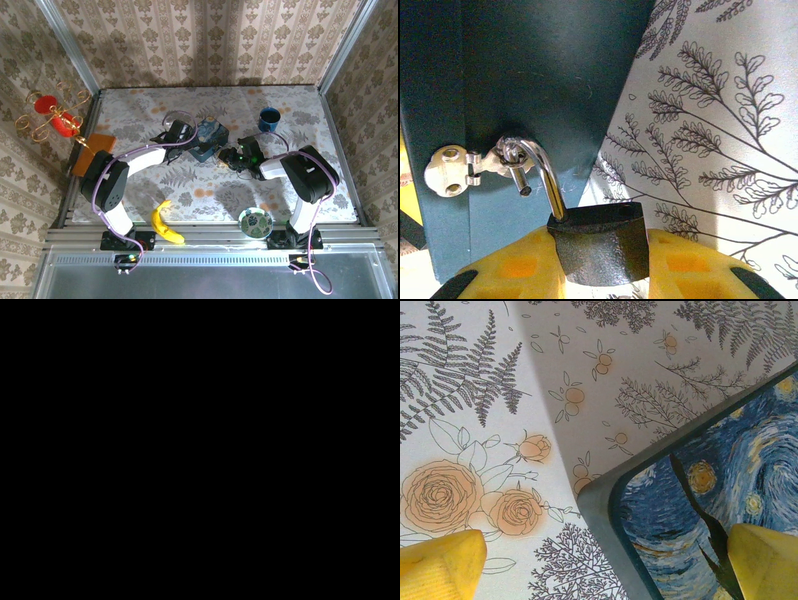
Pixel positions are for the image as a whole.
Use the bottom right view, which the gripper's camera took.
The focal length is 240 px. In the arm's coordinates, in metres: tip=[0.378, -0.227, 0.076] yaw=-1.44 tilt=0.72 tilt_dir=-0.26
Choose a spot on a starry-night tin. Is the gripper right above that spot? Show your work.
Starry-night tin: pixel (748, 475)
Spot straight below the gripper: (605, 539)
Offset right in the image ≈ 0.059 m
Offset up in the image ≈ 0.025 m
Image right, in the arm's axes = (cos(yaw), sin(yaw)) = (cos(-1.44), sin(-1.44)) = (0.130, -0.991)
Image up, in the arm's axes = (-sin(yaw), cos(yaw)) = (0.991, 0.130)
Move = offset right × image right + offset up × image up = 0.059 × (0.130, -0.991) + 0.025 × (0.991, 0.130) = (0.032, -0.055) m
New position = tip + move = (0.378, -0.227) + (0.032, -0.055) = (0.410, -0.282) m
Distance to move = √(0.032² + (-0.055)²) = 0.064 m
Lined up (within 0.02 m)? 0.064 ≥ 0.02, so no
